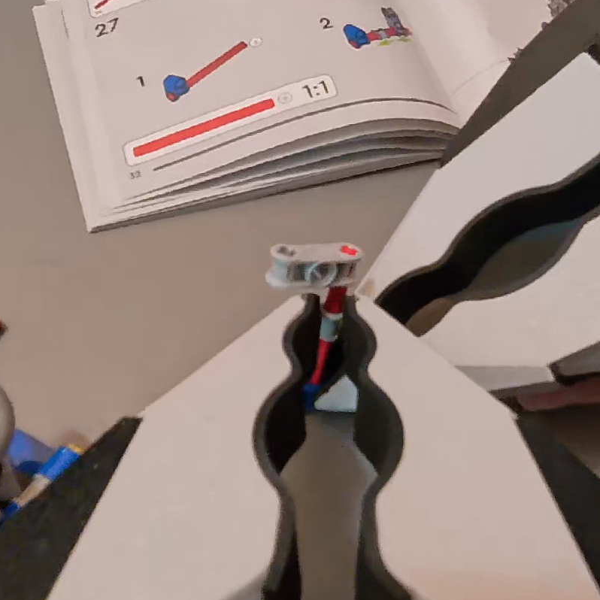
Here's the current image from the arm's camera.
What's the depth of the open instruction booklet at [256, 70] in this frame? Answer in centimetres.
about 21.2 cm

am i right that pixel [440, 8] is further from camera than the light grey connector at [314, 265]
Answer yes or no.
yes

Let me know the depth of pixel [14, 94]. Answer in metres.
about 0.221 m

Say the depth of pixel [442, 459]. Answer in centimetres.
about 8.6 cm

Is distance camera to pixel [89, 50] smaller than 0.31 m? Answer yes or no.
yes

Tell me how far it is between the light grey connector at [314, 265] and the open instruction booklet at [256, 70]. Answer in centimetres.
about 9.7 cm

